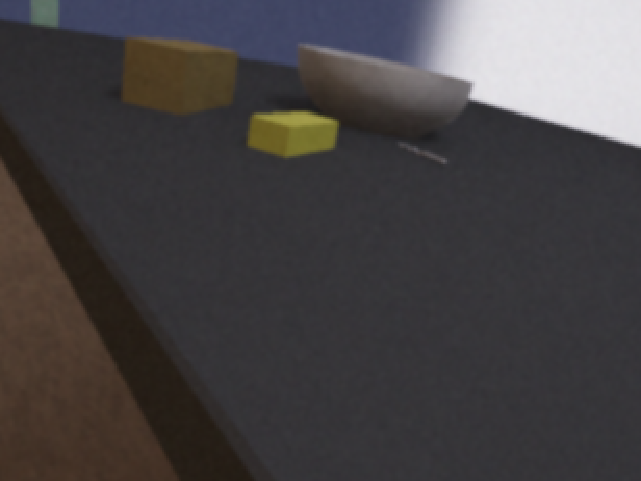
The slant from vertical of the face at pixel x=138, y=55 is 0 degrees.
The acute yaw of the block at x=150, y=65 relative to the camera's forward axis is 9 degrees.
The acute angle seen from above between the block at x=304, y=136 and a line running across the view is 61 degrees.
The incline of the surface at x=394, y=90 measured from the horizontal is 76 degrees.
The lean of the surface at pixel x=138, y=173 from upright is 90 degrees.
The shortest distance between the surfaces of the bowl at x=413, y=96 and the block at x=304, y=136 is 74 millimetres.
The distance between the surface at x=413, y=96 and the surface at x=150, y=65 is 202 millimetres.
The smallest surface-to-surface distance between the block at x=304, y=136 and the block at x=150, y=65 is 75 millimetres.
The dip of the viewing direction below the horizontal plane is 21 degrees.
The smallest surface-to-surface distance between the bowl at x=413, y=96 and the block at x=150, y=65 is 54 millimetres.
